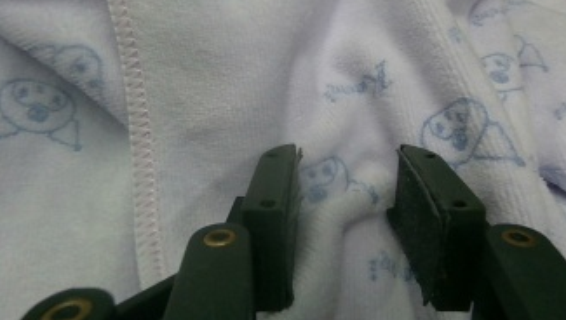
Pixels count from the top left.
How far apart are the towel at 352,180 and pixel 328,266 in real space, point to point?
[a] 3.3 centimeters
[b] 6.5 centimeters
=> a
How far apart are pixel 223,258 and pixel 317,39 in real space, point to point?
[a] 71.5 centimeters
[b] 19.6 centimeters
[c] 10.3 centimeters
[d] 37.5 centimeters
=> c
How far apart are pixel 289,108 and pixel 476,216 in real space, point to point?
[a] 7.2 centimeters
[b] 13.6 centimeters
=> a
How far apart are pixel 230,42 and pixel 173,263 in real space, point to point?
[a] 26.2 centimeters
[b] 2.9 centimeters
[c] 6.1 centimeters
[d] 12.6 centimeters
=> c
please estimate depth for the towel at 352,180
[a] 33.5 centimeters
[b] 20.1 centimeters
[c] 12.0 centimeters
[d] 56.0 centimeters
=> c
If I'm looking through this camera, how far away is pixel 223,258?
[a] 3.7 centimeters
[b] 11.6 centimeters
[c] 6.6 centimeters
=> c
